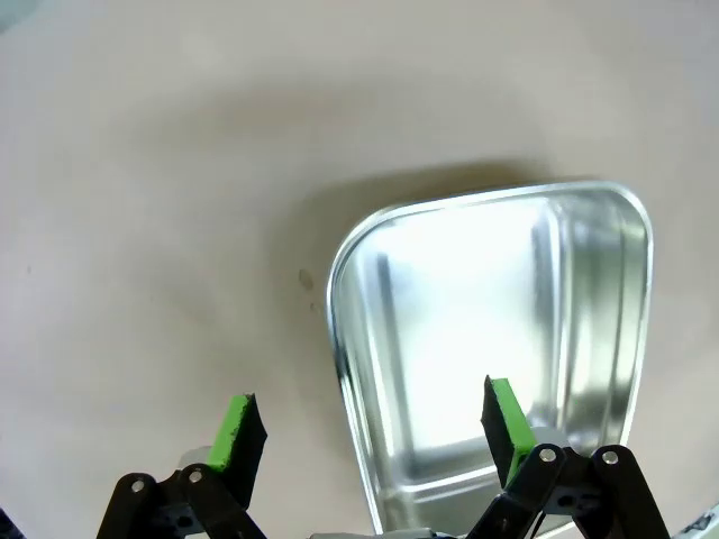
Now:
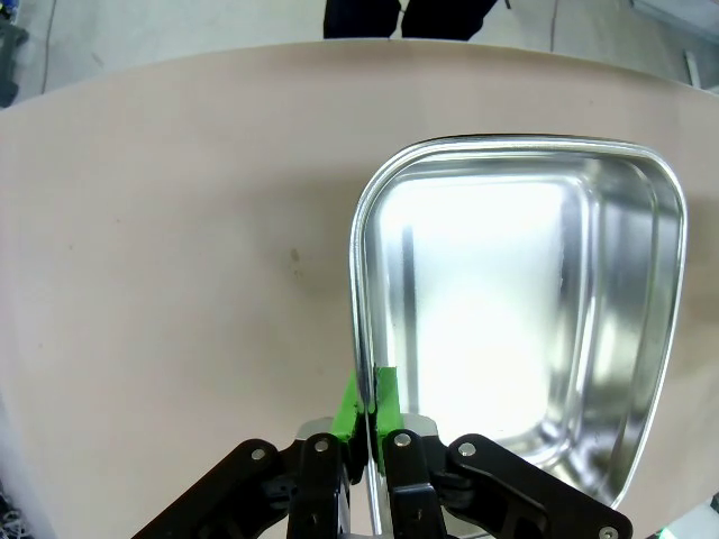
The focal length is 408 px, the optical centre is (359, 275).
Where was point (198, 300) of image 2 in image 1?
[170, 368]
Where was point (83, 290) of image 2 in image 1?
[19, 370]
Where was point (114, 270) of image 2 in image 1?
[45, 340]
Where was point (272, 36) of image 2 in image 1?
out of view
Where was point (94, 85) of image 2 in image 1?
out of view
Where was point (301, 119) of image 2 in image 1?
[281, 38]
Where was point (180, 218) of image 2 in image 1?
[110, 248]
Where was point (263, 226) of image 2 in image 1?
[246, 238]
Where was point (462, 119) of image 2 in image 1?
[552, 17]
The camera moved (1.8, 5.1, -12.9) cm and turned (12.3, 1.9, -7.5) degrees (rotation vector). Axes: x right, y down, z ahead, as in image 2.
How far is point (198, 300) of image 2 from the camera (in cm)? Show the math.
Same point in image 1: (170, 368)
Lens distortion: too large to triangulate
Estimated depth: about 29.4 cm
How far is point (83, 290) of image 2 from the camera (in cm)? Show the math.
Same point in image 1: (19, 370)
Lens distortion: too large to triangulate
Estimated depth: about 28.0 cm
